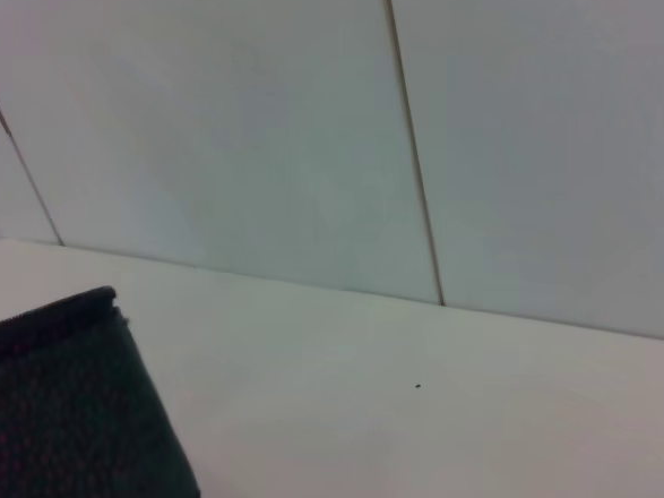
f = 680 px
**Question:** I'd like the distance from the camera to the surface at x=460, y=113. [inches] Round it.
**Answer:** 14 in

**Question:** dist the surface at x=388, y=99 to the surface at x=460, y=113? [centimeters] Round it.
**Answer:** 4 cm

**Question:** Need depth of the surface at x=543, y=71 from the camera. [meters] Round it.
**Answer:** 0.31 m

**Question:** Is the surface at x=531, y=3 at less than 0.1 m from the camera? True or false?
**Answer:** false

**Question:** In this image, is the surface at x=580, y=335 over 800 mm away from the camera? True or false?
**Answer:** false

